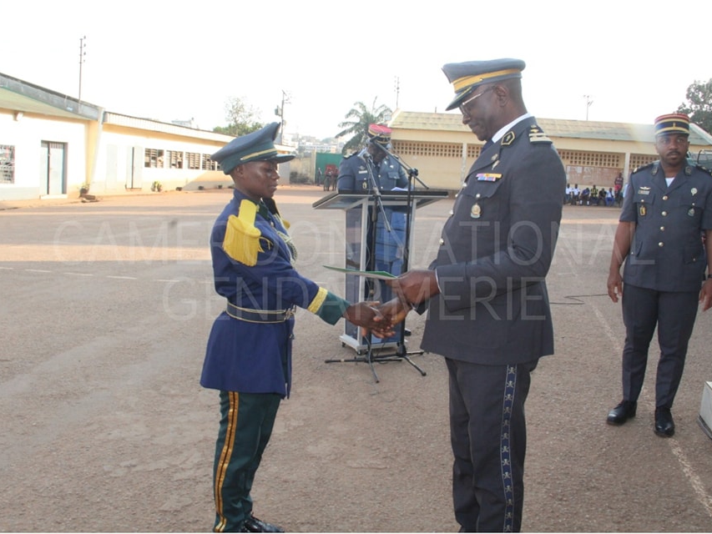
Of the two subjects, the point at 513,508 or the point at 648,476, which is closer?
the point at 513,508

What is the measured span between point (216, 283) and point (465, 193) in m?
1.19

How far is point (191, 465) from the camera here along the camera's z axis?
369cm

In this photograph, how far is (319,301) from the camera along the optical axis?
293cm

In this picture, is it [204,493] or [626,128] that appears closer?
[204,493]

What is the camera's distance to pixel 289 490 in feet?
11.3

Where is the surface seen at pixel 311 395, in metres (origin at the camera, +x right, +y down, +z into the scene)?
(-0.33, 0.96, 4.89)

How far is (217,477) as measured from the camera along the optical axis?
9.49 feet

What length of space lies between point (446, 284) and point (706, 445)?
8.71 ft

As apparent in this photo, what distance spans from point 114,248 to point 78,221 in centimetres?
582

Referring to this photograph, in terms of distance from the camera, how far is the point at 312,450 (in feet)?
12.9

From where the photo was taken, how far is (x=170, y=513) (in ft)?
10.4

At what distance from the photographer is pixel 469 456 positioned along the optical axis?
2741mm

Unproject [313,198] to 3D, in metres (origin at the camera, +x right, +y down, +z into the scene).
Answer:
(-2.13, -3.45, 32.66)

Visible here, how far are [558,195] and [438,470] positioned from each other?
76.5 inches

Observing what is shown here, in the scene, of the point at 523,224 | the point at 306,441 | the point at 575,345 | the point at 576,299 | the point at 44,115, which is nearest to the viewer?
the point at 523,224

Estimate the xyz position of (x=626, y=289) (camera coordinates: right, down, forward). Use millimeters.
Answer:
(1822, 155, 4395)

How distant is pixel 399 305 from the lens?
9.34 feet

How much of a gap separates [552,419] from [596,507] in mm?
1196

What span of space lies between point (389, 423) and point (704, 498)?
6.13 ft

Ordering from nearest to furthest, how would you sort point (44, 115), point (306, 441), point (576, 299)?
point (306, 441) → point (576, 299) → point (44, 115)

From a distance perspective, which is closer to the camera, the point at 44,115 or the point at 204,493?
the point at 204,493

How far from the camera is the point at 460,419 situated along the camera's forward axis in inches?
107
